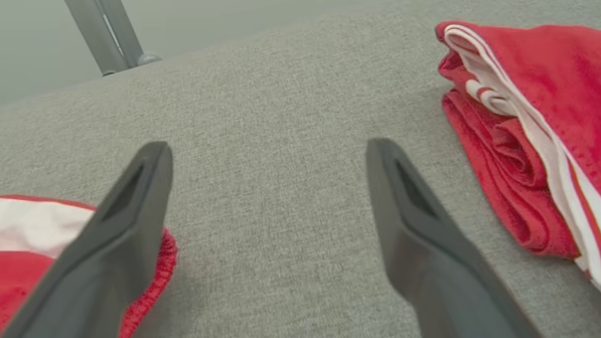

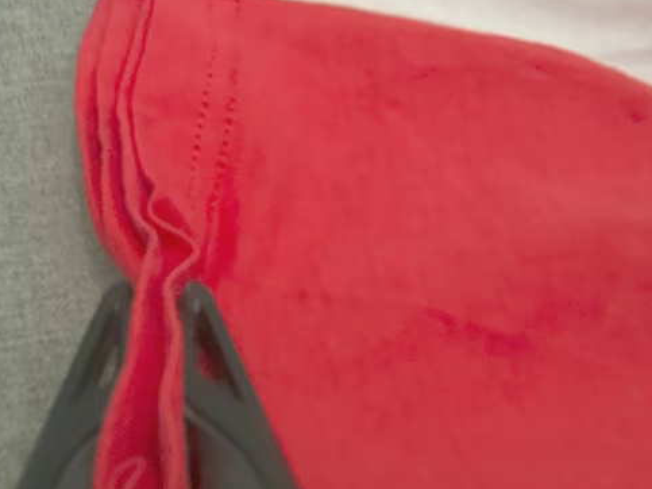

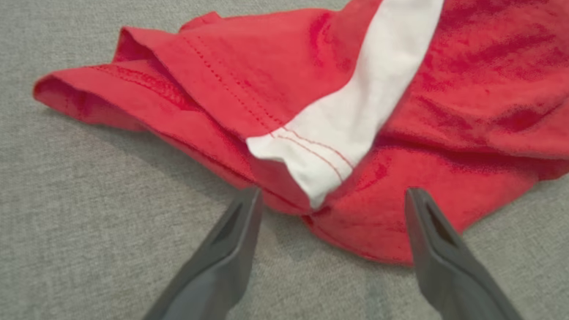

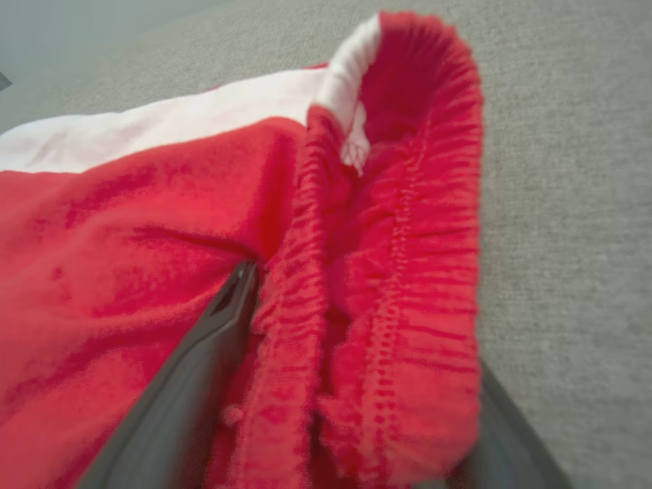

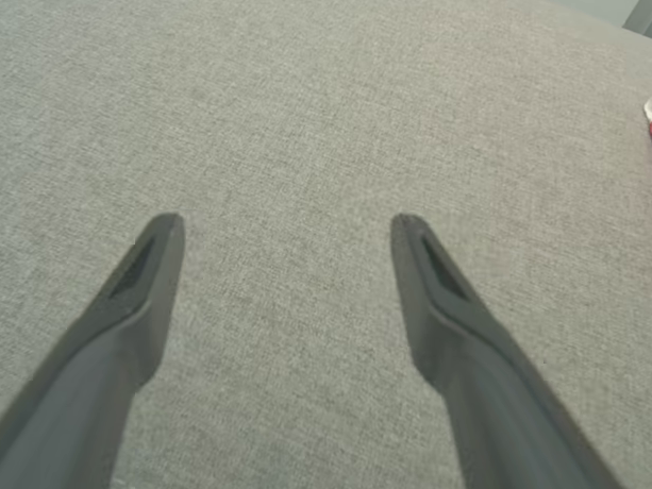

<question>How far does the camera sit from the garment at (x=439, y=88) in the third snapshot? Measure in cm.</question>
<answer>14.6 centimeters</answer>
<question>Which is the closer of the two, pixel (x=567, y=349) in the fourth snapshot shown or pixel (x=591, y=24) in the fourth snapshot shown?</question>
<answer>Pixel (x=567, y=349) in the fourth snapshot shown</answer>
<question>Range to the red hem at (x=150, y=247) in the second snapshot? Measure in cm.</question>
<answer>9.8 centimeters</answer>
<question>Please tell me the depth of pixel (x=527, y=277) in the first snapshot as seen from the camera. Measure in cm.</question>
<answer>19.5 centimeters</answer>
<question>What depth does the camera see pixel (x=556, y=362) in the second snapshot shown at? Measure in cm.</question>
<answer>11.5 centimeters</answer>
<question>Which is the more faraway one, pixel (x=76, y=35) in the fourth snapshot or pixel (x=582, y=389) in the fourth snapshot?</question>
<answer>Pixel (x=76, y=35) in the fourth snapshot</answer>
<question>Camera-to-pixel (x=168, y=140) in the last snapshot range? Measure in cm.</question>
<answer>21.1 centimeters</answer>
